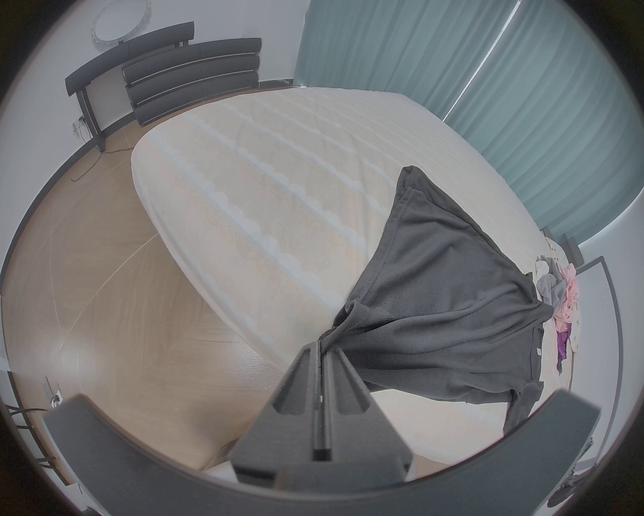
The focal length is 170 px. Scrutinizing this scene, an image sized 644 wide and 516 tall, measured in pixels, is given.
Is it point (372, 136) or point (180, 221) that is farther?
point (372, 136)

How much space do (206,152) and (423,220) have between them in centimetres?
34.6

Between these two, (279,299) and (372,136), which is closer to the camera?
(279,299)

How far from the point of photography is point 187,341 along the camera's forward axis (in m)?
0.434

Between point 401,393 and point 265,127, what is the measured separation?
17.11 inches

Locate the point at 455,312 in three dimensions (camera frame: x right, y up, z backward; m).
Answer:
(0.166, -0.069, -0.176)

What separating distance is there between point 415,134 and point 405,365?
2.041 ft

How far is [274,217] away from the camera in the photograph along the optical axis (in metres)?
0.188

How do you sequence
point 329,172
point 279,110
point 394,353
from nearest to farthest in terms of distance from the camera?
point 394,353, point 329,172, point 279,110

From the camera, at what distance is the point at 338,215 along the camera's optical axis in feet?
0.693

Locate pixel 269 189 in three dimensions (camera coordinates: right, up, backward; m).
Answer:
(-0.063, 0.083, -0.201)

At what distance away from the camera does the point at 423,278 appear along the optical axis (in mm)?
200

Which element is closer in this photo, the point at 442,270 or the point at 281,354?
the point at 281,354

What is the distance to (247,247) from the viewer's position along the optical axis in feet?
0.554

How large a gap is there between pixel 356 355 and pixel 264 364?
0.465m

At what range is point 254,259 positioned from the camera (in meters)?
0.166

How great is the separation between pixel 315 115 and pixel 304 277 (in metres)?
0.375

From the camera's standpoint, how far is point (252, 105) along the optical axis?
28.9 centimetres

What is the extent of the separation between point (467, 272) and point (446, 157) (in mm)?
451

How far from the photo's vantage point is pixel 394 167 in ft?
0.983

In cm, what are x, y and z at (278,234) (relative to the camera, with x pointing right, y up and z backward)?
(-4.5, 2.4, -18.1)

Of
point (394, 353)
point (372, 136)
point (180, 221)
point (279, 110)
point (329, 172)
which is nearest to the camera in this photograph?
point (394, 353)

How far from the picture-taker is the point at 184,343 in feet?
1.402
